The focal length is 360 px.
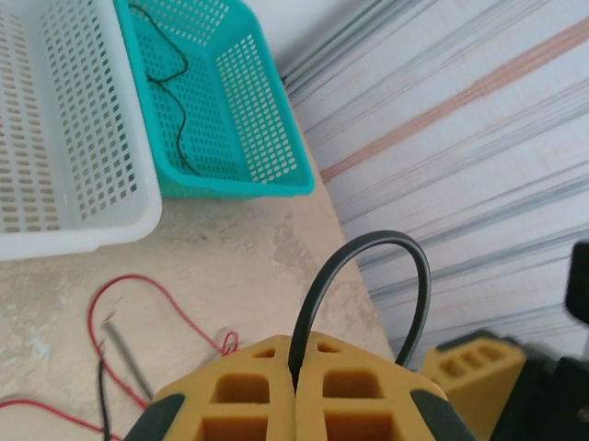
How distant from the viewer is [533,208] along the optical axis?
2.047ft

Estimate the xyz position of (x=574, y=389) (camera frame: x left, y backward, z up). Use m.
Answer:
(-0.126, -0.158, -0.076)

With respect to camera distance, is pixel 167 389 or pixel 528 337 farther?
pixel 528 337

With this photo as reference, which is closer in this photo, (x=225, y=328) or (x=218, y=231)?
(x=225, y=328)

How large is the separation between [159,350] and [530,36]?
2.428ft

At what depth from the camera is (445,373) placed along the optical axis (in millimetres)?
163

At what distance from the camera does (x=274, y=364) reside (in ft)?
0.243

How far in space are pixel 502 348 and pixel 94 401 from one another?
32.4cm

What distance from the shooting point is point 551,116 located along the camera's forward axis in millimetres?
597

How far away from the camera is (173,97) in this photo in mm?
515

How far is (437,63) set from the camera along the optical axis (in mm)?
688

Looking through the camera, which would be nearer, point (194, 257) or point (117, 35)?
point (117, 35)

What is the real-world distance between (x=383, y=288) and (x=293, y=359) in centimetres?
76.0

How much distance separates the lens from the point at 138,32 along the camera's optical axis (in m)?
0.526

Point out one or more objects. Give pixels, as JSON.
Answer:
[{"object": "black cable", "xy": [376, 238]}]

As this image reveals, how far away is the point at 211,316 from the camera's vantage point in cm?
43.6

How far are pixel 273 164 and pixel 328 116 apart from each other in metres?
0.335

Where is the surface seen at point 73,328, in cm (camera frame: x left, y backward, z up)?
(19.7, -32.1, -10.0)
